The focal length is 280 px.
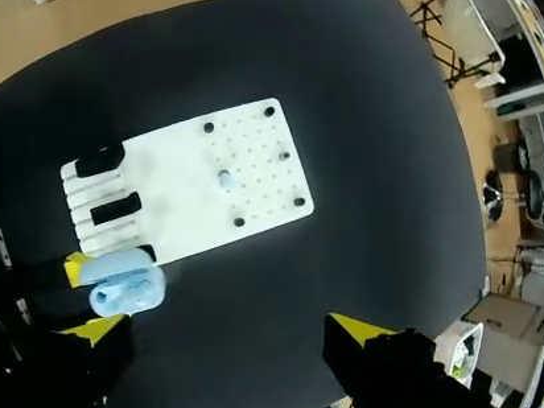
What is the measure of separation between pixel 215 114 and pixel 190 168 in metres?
0.075

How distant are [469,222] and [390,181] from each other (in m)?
0.237

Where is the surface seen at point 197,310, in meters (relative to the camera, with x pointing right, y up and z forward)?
(-0.093, -0.135, 0.326)

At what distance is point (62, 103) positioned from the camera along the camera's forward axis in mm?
281

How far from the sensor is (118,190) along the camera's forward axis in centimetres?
29.6

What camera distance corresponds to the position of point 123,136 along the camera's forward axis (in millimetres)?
305

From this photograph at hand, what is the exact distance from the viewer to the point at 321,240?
14.60 inches

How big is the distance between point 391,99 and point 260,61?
0.725 feet

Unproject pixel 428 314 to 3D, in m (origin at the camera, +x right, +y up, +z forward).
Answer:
(0.296, -0.197, 0.430)

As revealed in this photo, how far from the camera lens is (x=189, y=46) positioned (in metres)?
0.328

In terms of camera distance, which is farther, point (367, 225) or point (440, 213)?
point (440, 213)

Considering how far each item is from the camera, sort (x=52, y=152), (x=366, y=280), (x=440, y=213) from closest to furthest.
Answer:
(x=52, y=152) < (x=366, y=280) < (x=440, y=213)

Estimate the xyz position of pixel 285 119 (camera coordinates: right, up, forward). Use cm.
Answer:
(2.0, 11.2, 36.0)

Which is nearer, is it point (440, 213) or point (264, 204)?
point (264, 204)

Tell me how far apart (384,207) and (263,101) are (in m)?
0.233

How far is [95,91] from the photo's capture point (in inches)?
11.58

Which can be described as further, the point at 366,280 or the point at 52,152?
the point at 366,280

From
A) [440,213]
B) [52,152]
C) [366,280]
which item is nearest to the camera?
[52,152]

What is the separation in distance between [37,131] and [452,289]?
2.440 feet

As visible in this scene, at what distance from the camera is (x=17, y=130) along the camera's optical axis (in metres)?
0.260

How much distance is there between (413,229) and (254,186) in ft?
0.896

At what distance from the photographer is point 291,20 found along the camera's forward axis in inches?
14.47

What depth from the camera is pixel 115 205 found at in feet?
0.908
